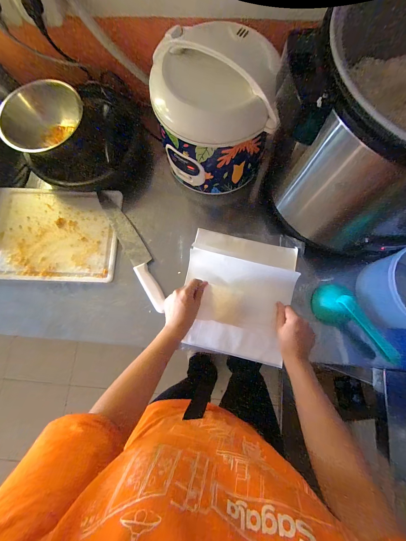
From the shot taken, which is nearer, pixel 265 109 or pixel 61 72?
pixel 265 109

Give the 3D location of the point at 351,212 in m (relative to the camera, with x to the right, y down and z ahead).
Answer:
(0.305, -0.119, 0.456)

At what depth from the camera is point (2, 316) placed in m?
0.57

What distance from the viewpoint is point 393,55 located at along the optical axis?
0.40 meters

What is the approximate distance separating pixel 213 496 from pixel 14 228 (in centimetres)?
67.9

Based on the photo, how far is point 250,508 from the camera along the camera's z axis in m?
0.20

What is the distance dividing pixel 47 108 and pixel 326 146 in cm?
63.9

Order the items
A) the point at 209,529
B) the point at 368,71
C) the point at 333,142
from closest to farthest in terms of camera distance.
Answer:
the point at 209,529
the point at 333,142
the point at 368,71

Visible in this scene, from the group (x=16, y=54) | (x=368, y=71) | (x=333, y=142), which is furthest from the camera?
(x=16, y=54)

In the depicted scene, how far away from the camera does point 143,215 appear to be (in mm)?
590

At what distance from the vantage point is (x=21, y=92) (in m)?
0.49

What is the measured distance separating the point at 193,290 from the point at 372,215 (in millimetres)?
389

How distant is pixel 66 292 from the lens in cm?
54.6

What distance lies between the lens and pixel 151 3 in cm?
46.8

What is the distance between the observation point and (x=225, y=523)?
187mm

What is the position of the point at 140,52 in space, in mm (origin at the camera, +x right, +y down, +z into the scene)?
(-145, -504, 514)

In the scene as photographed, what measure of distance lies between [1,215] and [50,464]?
1.959ft

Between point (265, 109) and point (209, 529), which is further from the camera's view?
point (265, 109)

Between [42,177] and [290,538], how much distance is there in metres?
0.76

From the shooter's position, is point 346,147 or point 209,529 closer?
point 209,529

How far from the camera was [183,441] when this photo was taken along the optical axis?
0.26 metres

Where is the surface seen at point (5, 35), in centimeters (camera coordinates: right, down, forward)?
(-40.0, -47.6, 45.1)

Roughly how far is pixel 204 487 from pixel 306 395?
0.851ft
